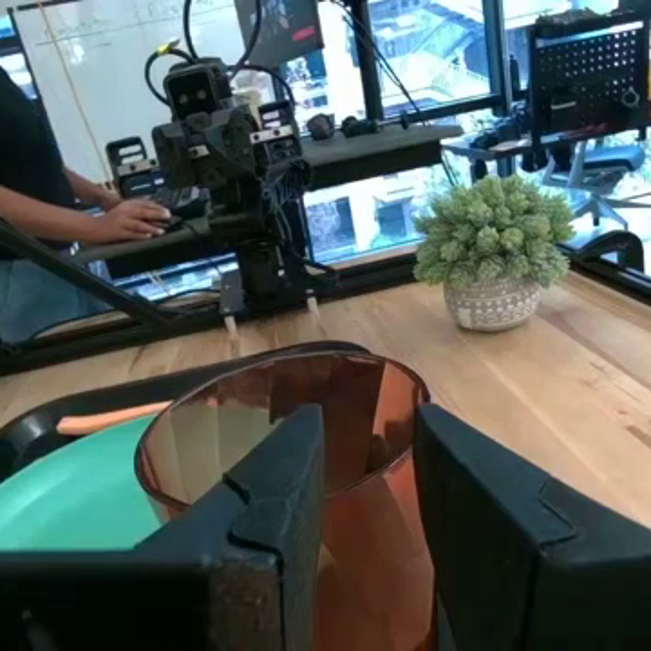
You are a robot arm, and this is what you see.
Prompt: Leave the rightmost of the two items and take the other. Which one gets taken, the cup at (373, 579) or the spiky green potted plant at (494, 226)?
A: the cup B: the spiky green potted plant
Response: A: the cup

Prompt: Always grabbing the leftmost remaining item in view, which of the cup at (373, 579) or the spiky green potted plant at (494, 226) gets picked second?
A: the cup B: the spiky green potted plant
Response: B: the spiky green potted plant

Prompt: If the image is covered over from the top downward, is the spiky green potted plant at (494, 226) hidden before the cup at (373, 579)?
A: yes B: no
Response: A: yes

